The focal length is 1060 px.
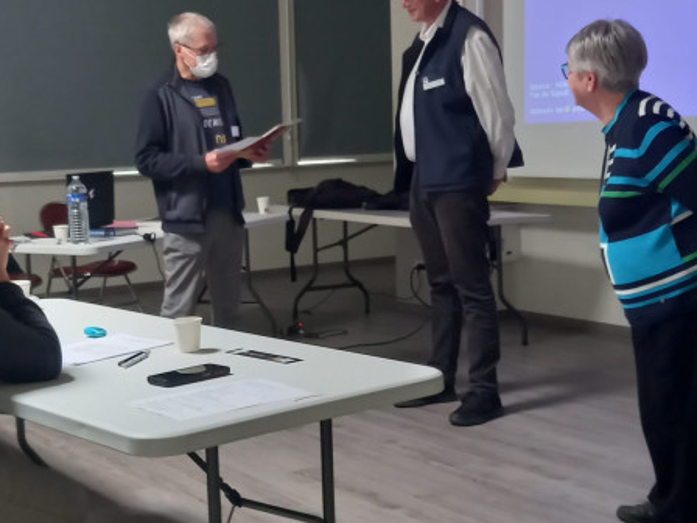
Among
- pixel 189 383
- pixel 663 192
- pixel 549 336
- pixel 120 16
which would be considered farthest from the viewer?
pixel 120 16

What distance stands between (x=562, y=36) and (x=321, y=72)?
3334 mm

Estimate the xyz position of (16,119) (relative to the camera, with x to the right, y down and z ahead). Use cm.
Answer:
(-219, -94, 698)

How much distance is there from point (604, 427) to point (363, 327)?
7.64 ft

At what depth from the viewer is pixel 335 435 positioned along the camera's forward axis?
3.85 metres

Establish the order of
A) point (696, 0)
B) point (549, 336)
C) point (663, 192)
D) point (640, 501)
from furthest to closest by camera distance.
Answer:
1. point (549, 336)
2. point (696, 0)
3. point (640, 501)
4. point (663, 192)

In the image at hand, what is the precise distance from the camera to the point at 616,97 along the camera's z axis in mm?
2633

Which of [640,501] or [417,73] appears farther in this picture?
[417,73]

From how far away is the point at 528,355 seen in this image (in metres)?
5.18

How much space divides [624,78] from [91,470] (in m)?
2.12

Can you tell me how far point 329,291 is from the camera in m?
7.42

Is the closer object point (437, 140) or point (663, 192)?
point (663, 192)

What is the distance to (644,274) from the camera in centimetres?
255

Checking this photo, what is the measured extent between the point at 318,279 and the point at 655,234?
5.61 metres

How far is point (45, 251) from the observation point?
4346 millimetres

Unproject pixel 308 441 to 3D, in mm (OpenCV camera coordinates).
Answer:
(-143, 646, 3792)

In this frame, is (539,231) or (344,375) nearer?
(344,375)

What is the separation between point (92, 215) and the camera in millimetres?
4721

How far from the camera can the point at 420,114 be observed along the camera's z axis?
155 inches

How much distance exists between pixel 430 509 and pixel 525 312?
322 cm

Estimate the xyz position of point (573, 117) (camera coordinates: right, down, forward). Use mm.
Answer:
(1126, -720, 5365)

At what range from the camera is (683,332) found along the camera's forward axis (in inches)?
101

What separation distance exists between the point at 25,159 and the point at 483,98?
415 centimetres
